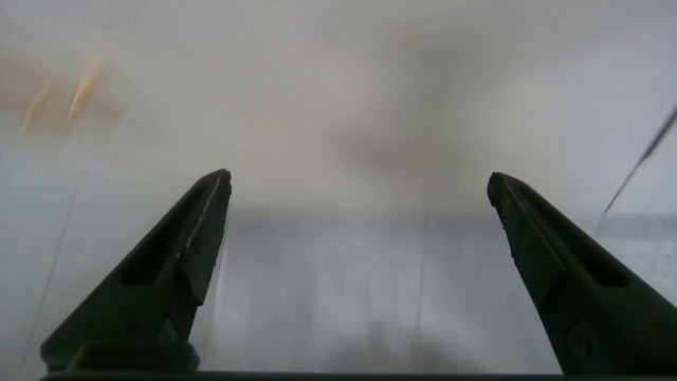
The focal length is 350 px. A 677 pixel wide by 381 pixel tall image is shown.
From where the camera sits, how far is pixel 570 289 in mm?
87
